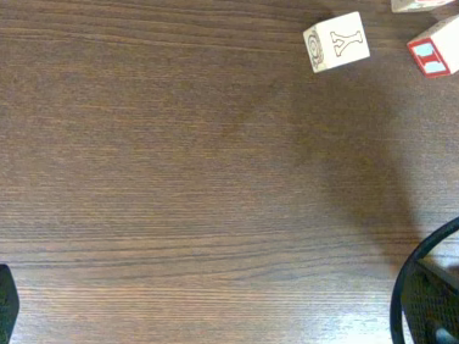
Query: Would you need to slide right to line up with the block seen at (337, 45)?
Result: yes
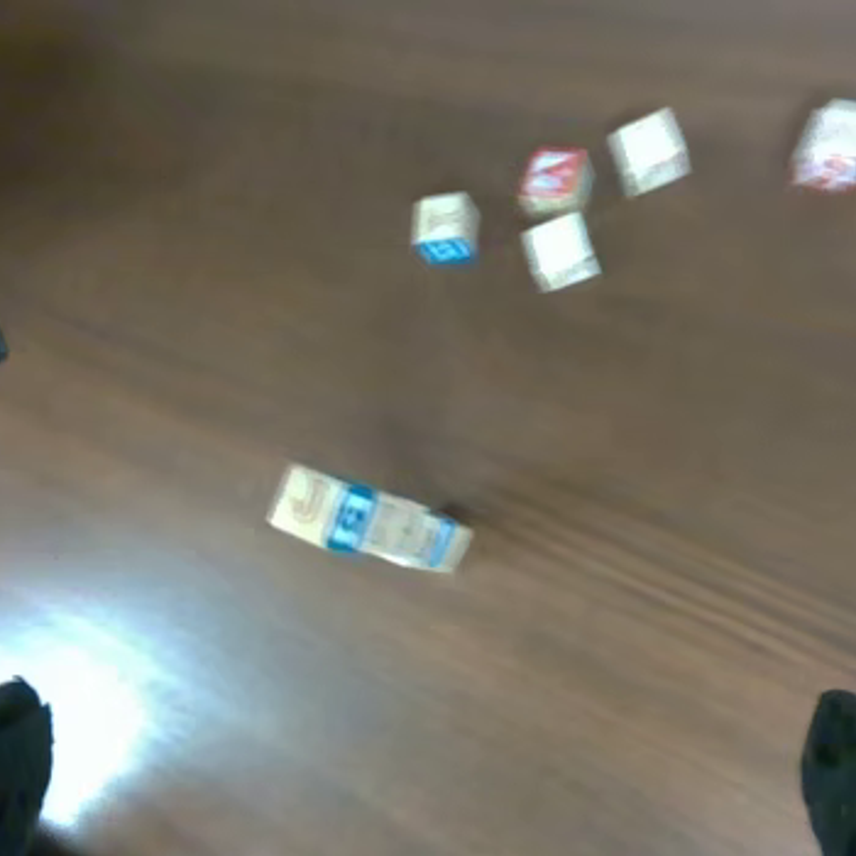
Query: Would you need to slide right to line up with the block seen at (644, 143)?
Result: yes
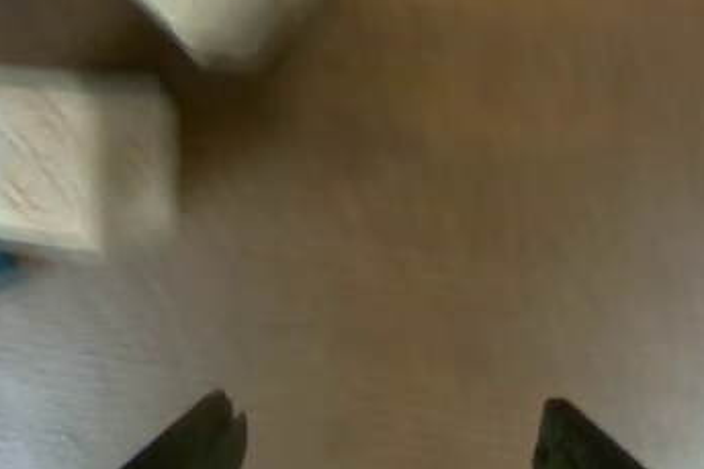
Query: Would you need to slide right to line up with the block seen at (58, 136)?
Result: no
